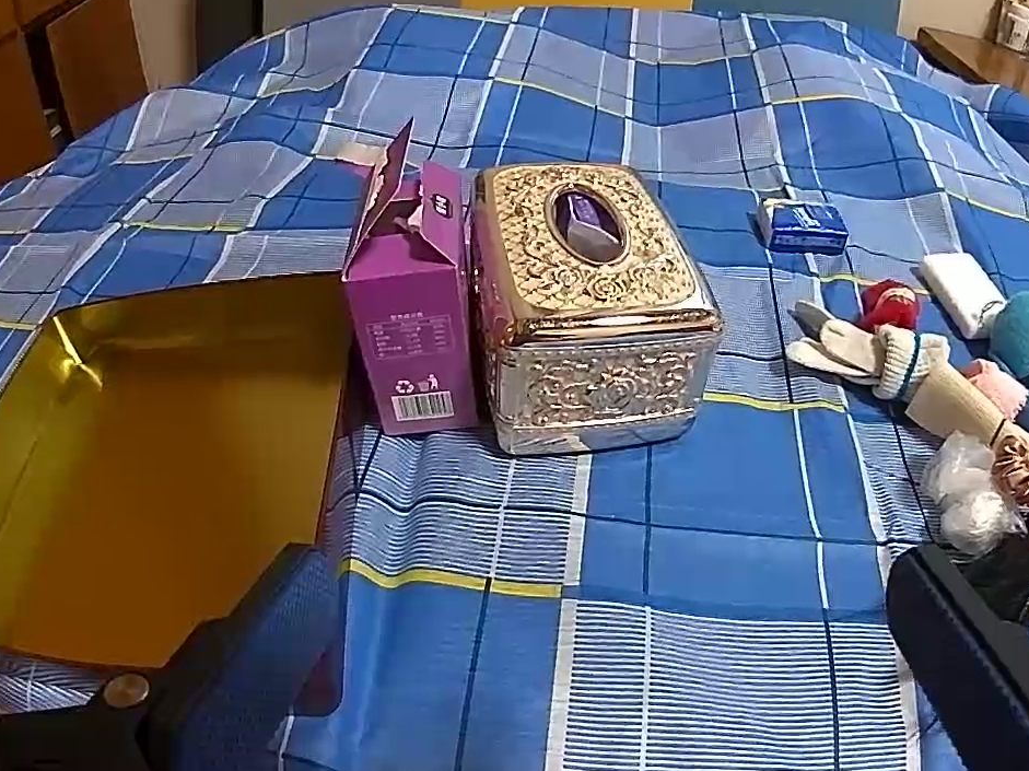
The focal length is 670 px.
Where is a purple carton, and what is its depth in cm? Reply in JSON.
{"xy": [412, 318], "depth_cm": 34.0}
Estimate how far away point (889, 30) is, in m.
1.030
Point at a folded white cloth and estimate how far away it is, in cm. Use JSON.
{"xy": [959, 280], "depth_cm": 53.8}
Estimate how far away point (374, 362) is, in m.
0.354
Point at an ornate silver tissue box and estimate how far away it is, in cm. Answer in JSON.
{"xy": [593, 307], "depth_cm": 33.5}
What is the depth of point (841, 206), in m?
0.644
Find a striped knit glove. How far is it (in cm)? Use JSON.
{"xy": [890, 347], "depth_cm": 42.8}
